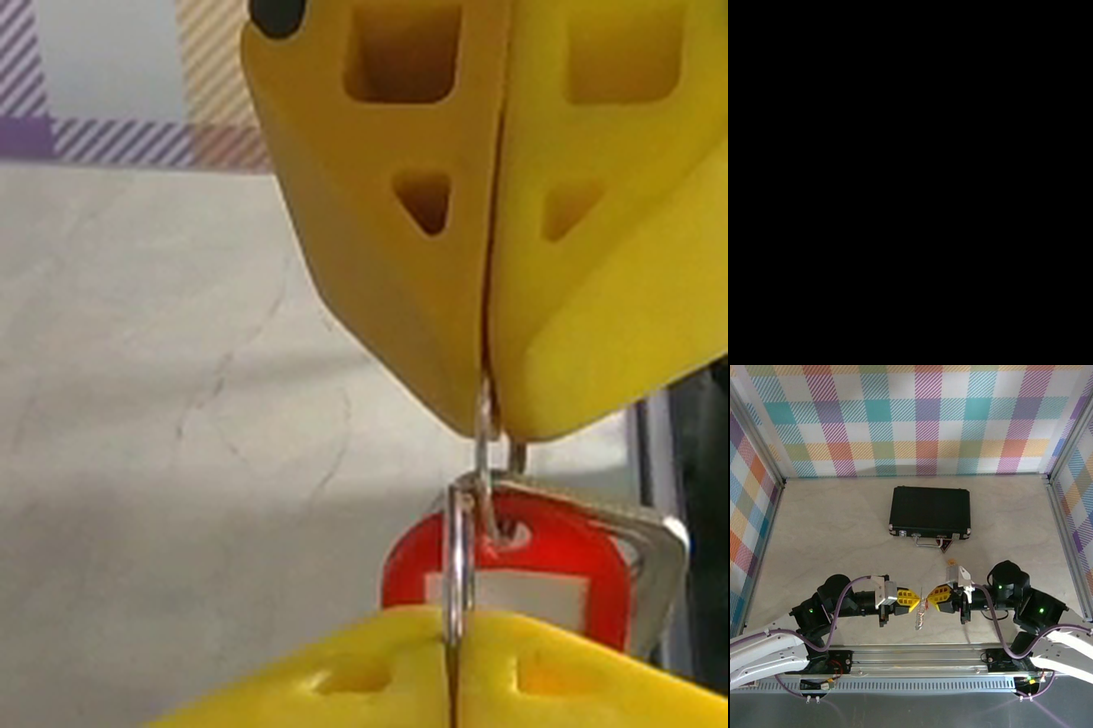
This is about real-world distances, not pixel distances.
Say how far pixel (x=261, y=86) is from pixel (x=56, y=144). 72.6 cm
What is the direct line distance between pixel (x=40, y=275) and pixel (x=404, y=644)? 56.7 cm
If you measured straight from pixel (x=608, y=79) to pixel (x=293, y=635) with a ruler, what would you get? 36.1 cm
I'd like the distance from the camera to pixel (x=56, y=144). 80.4 cm
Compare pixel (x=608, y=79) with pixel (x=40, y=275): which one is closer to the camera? pixel (x=608, y=79)
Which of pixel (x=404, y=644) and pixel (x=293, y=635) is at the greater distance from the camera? pixel (x=293, y=635)
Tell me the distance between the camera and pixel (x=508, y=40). 10.5 cm
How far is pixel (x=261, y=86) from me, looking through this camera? 11.1 cm
